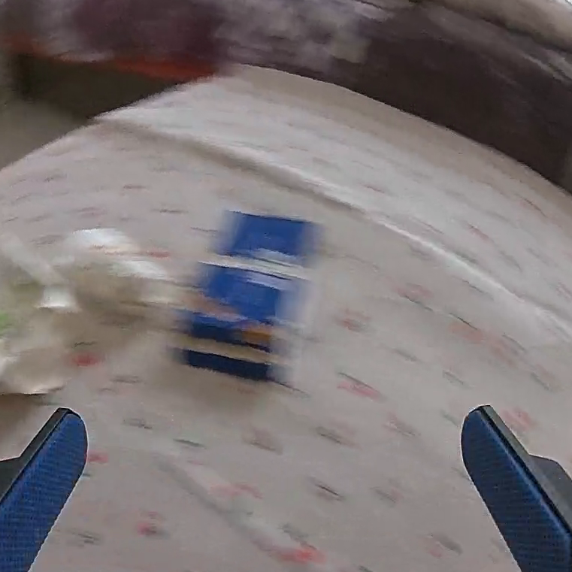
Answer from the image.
**Which way should the camera turn, left or right, for the crumpled wrapper to leave the frame before whatever is at the centre of the current view does?**
Right.

**Of the two sideways gaps around the crumpled wrapper, is the gap to the left border the smaller one?**
Yes.

